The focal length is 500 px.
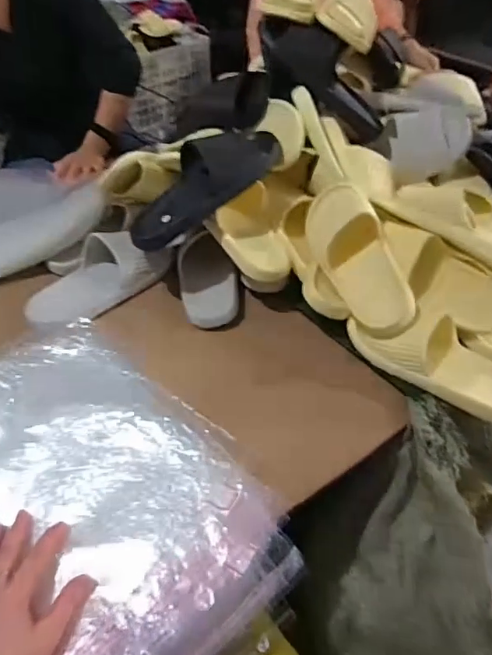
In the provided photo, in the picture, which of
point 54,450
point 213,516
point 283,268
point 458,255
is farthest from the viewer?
point 283,268

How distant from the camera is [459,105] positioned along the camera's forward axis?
0.86 metres

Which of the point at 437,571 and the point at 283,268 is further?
the point at 283,268

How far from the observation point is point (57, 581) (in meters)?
0.48

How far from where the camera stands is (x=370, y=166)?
2.691ft

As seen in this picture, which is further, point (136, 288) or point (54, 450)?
point (136, 288)

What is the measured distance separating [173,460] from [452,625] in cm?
40.4

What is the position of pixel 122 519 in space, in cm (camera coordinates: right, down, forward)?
(-13.1, 20.4, 53.1)

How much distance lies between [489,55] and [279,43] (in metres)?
1.66

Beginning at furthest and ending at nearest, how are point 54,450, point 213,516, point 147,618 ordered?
1. point 54,450
2. point 213,516
3. point 147,618

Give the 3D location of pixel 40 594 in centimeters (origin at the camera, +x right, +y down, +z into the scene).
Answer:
(-19.2, 25.0, 46.6)

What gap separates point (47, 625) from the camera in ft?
1.48

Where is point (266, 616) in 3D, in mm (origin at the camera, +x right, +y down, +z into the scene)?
(22, 305, 526)

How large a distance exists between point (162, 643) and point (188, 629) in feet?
0.09

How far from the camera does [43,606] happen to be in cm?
46.1

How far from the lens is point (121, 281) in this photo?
0.83 meters

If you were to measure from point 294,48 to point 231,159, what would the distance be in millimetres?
286

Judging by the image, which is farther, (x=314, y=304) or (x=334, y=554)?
(x=314, y=304)

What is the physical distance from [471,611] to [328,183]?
0.63 meters

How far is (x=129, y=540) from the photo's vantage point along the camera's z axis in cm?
51.6

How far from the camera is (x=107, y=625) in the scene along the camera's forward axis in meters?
0.46

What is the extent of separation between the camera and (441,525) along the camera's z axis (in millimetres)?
647

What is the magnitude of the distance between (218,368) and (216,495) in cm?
34.0
